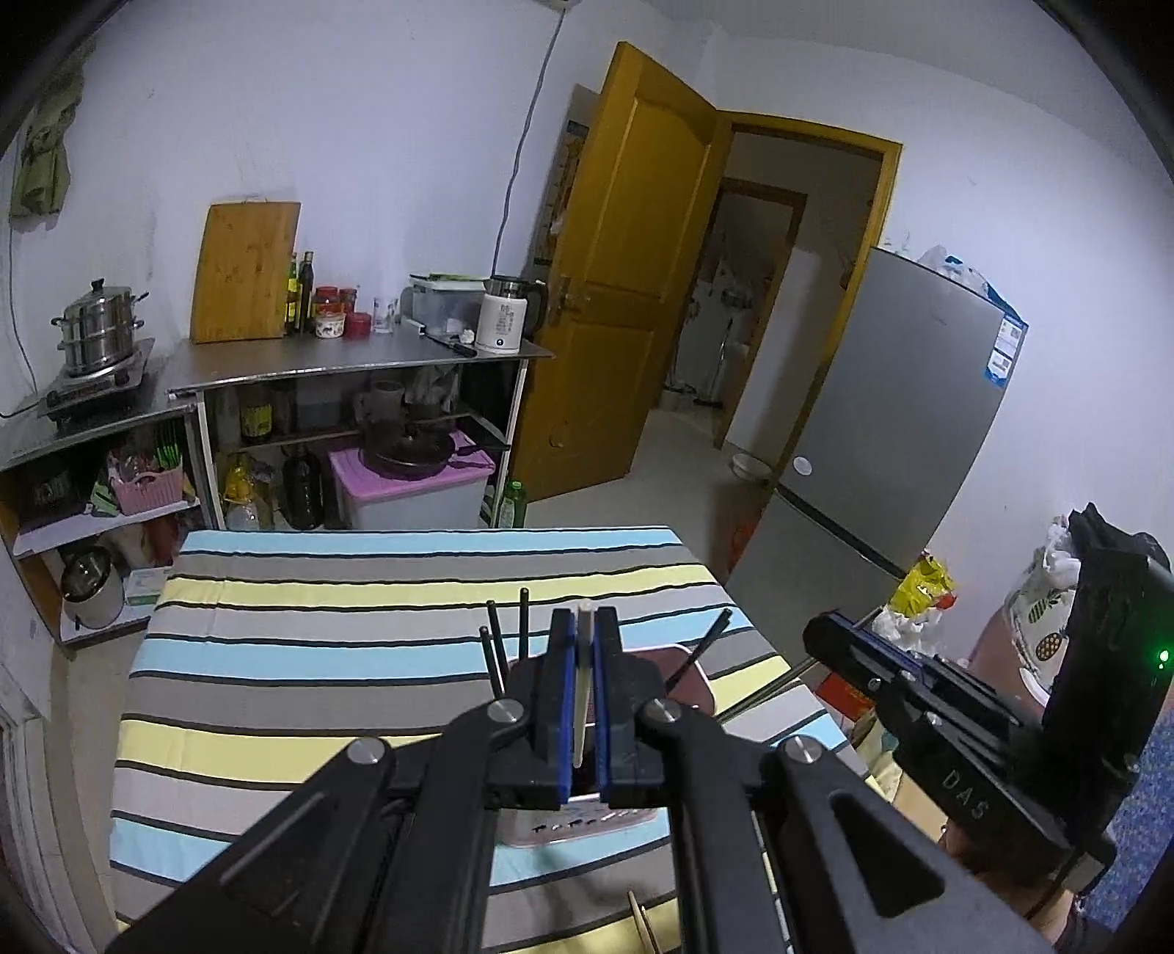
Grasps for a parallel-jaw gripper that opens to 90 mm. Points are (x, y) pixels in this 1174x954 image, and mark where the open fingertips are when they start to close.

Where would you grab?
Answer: [[683, 639], [717, 670]]

